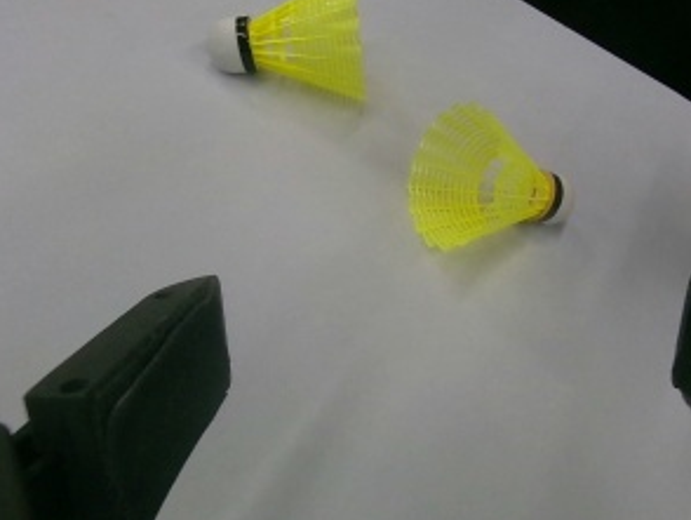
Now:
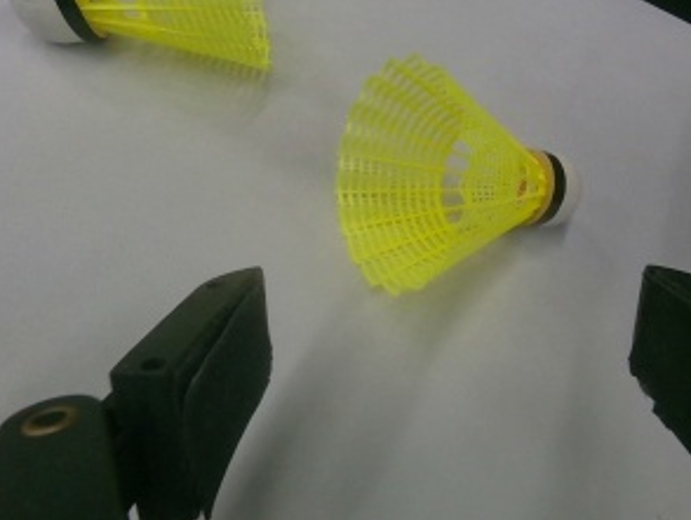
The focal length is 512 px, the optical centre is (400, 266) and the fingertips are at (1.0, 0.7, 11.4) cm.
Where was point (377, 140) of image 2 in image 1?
[439, 154]
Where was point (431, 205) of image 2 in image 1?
[470, 201]
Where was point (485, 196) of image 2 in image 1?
[507, 197]
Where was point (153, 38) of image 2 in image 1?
[290, 74]
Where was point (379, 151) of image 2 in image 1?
[440, 162]
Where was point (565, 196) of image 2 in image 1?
[562, 203]
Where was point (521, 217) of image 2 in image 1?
[530, 213]
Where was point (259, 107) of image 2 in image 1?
[356, 126]
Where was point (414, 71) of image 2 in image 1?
[471, 111]
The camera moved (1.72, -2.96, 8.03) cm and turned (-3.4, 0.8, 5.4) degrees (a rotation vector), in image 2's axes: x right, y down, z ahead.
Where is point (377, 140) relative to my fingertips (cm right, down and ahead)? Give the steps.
Match in image 1: (439, 154)
Lens distortion: small
Without the rotation = (439, 154) rotated by (3.4, -0.8, -5.4) degrees = (420, 119)
Disparity in x = 420 - 377 = 43 px
Pixels from centre = 420 - 400 = 20 px
Depth = (focal length × move right - pixels from centre × move ahead) / disparity = (512 × 1.72 - 20 × 8.03) / 43 = (880.64 - 160.6) / 43 = 720.04 / 43 = 16.7 cm
Right of the camera = (x - centre x) × depth / focal length = (377 - 400) × 16.7 / 512 = -0.8 cm
Down from the camera = (y - centre y) × depth / focal length = (140 - 266) × 16.7 / 512 = -4.1 cm
From the fingertips = (right, down, depth) - fingertips = (-0.8, -4.1, 16.7) - (1.0, 0.7, 11.4) = (-1.8, -4.8, 5.3) cm
If I closed now, would that point be between the fingertips? no
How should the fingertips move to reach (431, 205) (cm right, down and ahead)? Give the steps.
Match in image 1: (470, 201)
Lens distortion: small
Without the rotation = (470, 201) rotated by (3.4, -0.8, -5.4) degrees = (455, 164)
Disparity in y = 164 - 205 = -41 px
Pixels from centre = 164 - 266 = -102 px
Depth = (focal length × move down - pixels from centre × move ahead) / disparity = (512 × (-2.96) - (-102) × 8.03) / (-41) = (-1515.52 - (-819.06)) / (-41) = -696.46 / (-41) = 17.0 cm
Right of the camera = (x - centre x) × depth / focal length = (431 - 400) × 17.0 / 512 = 1.0 cm
Down from the camera = (y - centre y) × depth / focal length = (205 - 266) × 17.0 / 512 = -2.0 cm
From the fingertips = (right, down, depth) - fingertips = (1.0, -2.0, 17.0) - (1.0, 0.7, 11.4) = (0.0, -2.7, 5.6) cm
If I closed now, would that point be between the fingertips? no
